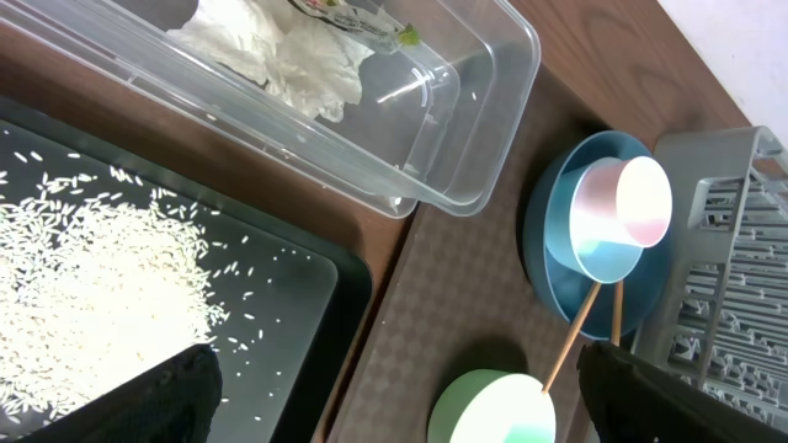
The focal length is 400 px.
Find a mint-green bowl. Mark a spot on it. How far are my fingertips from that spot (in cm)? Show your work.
Where the fingertips would meet: at (392, 363), depth ≈ 9.5 cm
Mint-green bowl: at (494, 407), depth ≈ 36.9 cm
Ahead = object depth − fingertip depth = 36.9 − 9.5 = 27.4 cm
Right of the fingertips ≈ 9.2 cm
Down from the fingertips ≈ 13.9 cm
Straight-line distance = √(ahead² + right² + down²) = √(27.4² + 9.2² + 13.9²) = 32.1 cm
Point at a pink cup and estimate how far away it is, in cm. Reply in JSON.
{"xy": [622, 208], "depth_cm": 32.0}
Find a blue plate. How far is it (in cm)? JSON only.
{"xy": [597, 148], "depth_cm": 38.7}
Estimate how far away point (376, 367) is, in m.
0.319
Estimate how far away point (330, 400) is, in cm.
28.5
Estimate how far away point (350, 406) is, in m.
0.310
